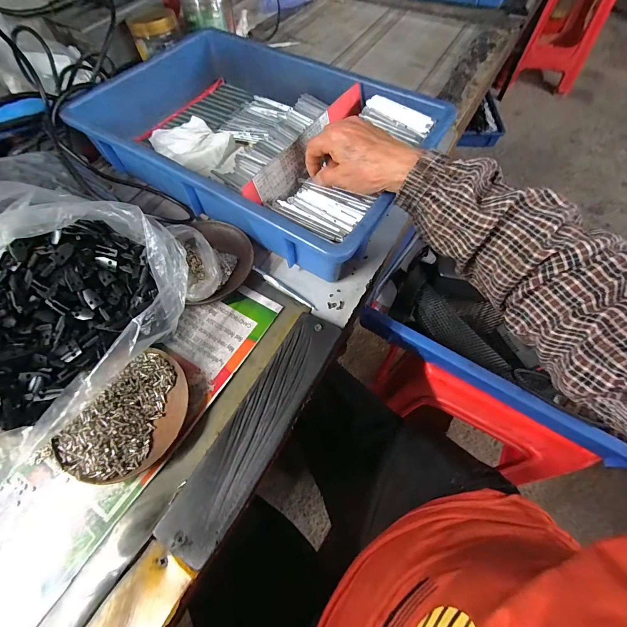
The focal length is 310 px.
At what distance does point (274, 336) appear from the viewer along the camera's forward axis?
327 millimetres

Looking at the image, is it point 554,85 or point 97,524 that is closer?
point 97,524

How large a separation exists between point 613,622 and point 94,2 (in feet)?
2.73

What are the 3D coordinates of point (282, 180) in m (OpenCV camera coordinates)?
(-0.036, -0.159, 0.373)

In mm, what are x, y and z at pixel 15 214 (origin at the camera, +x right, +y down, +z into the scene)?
(-227, -75, 238)

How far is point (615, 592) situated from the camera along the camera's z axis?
0.16m

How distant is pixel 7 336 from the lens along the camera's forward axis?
0.30 meters

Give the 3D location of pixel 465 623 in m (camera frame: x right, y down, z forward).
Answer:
(0.095, 0.193, 0.195)

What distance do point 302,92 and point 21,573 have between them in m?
0.62

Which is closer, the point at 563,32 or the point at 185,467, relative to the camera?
the point at 185,467

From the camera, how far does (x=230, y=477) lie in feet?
0.85

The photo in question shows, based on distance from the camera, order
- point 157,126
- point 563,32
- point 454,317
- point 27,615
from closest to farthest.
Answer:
point 27,615, point 454,317, point 157,126, point 563,32

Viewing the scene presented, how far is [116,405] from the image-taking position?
0.890ft

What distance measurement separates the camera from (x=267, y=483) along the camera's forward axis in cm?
83.2

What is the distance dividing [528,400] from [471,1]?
0.91 metres

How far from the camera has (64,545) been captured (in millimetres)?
241

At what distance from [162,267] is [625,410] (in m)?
0.38

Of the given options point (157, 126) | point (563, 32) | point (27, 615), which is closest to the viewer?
point (27, 615)

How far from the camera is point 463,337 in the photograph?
1.400ft

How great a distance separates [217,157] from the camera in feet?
1.48

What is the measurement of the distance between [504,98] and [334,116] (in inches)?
75.56

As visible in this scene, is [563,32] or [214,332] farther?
[563,32]

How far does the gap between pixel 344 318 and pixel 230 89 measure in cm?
48.1
